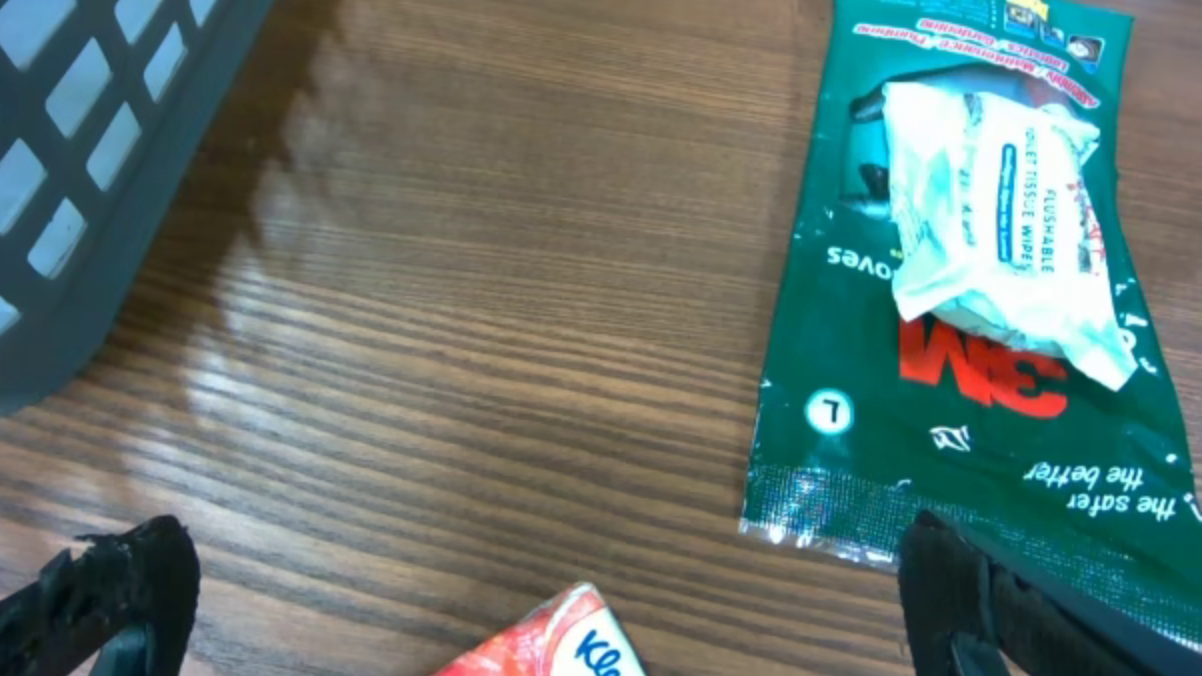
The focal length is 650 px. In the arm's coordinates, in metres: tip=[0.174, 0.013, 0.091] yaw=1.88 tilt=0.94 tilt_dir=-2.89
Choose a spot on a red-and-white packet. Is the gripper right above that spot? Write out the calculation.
Red-and-white packet: at (569, 643)
Spot straight below the gripper: (527, 607)
Error right in the picture ~ 0.010 m
Error up in the picture ~ -0.011 m
Picture right, in the arm's axes = (cos(yaw), sin(yaw)) = (cos(1.88), sin(1.88)) = (-0.304, 0.953)
Picture up, in the arm's axes = (-sin(yaw), cos(yaw)) = (-0.953, -0.304)
Move = error right * picture right + error up * picture up = 0.010 * (-0.304, 0.953) + (-0.011) * (-0.953, -0.304) = (0.007, 0.013) m
Goal = tip + move = (0.174, 0.013) + (0.007, 0.013) = (0.181, 0.026) m
Distance to move = sqrt(0.007**2 + 0.013**2) = 0.015 m
Lined up (within 0.02 m)? 0.015 < 0.02, so yes
